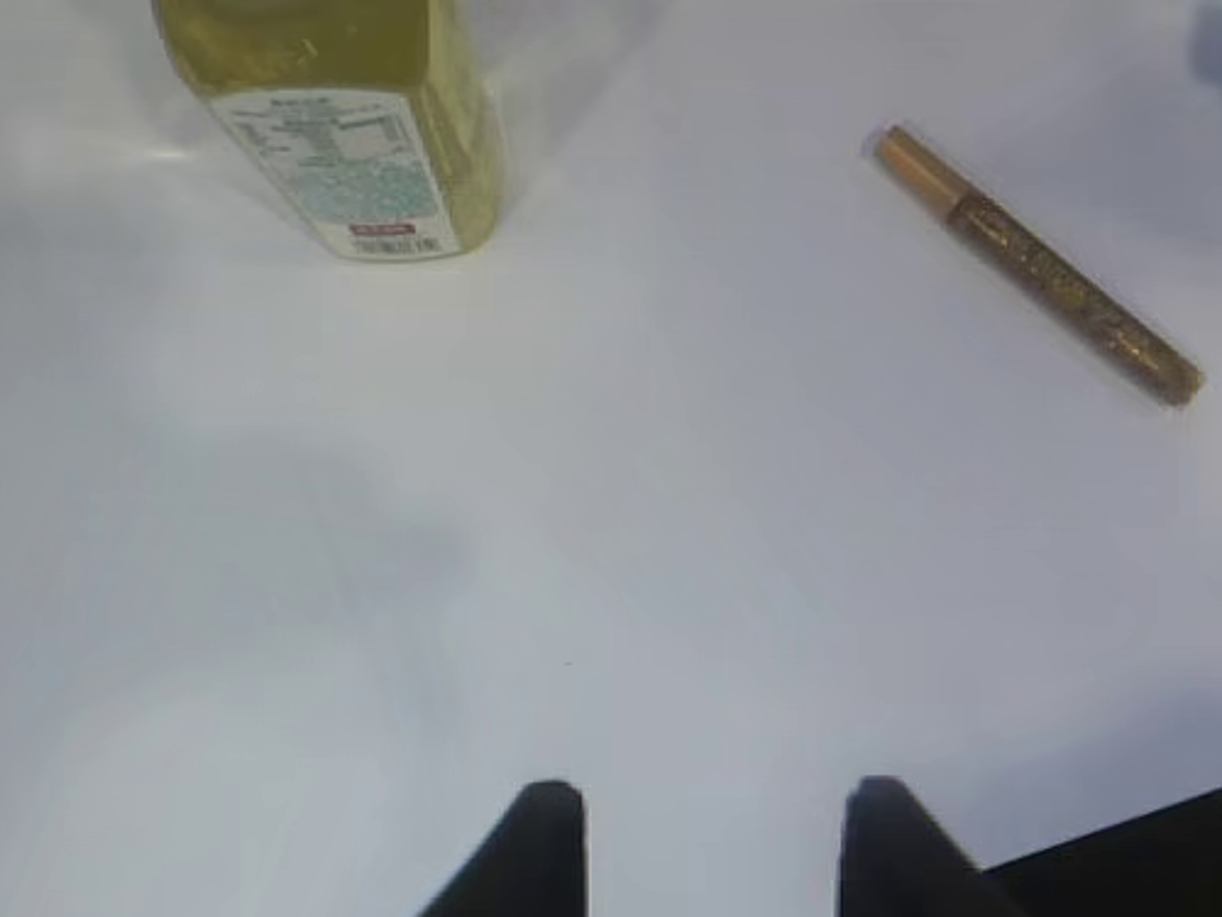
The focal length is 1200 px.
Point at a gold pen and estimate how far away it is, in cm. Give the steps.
Location: (964, 209)
Opposite edges: (878, 140), (1194, 395)
Span in pixels = √((1194 - 878)² + (395 - 140)²) = 406 px
True span ≈ 13.0 cm
Depth = focal length · true span / span in pixels = 1200 · 13.0 / 406 = 38.4 cm
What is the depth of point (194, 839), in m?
0.382
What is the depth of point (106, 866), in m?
0.381
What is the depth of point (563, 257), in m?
0.395
